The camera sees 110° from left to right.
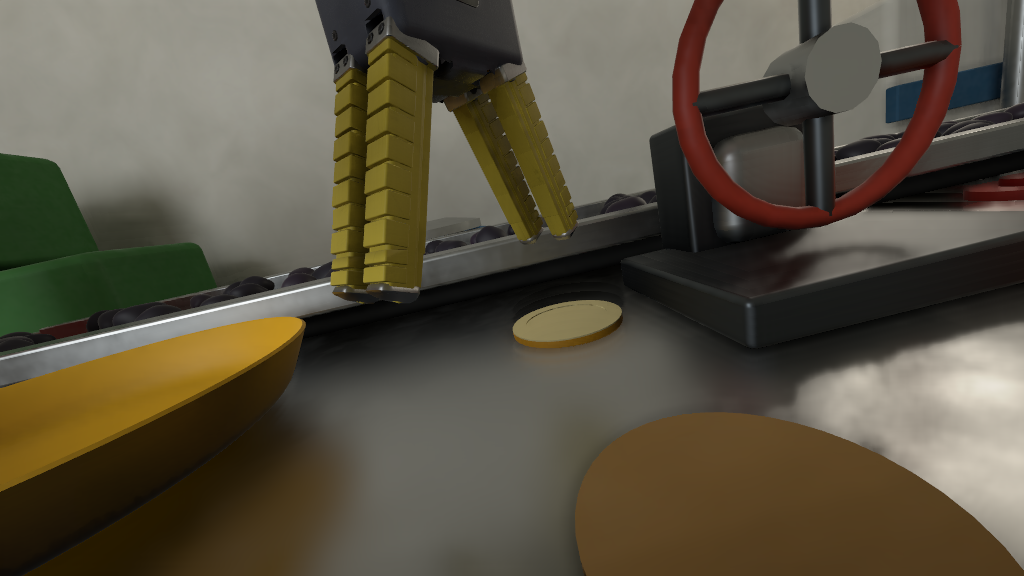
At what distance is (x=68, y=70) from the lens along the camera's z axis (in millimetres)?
2003

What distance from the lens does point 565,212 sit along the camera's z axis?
24.2cm

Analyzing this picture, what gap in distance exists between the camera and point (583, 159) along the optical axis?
2341 mm

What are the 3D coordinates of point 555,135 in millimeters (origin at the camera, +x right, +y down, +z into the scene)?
(277, -969, 2296)

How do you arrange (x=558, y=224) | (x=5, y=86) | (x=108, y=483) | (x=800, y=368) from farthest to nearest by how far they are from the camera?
(x=5, y=86) > (x=558, y=224) > (x=800, y=368) > (x=108, y=483)

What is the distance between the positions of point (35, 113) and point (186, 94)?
0.820 meters

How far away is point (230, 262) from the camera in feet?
7.483

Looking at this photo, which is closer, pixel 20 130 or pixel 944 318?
pixel 944 318

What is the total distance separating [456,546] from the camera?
0.395 feet

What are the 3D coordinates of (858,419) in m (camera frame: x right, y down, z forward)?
(0.130, 0.049, 0.135)

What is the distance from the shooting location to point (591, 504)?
0.119 metres

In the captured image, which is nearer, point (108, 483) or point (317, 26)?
point (108, 483)

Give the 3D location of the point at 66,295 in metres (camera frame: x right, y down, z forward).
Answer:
(-1.729, 0.029, 1.402)

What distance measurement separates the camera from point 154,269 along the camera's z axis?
5.378 ft

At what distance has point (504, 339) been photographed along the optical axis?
0.299 m

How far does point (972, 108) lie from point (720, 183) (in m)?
2.919

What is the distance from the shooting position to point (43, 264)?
138.9cm

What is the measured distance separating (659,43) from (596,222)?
2.478 meters

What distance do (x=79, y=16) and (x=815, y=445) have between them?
3.418m

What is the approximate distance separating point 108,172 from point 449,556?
3.180m

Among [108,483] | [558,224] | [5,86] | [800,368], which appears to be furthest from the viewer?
[5,86]

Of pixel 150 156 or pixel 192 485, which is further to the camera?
pixel 150 156

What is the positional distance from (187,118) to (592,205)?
100.58 inches
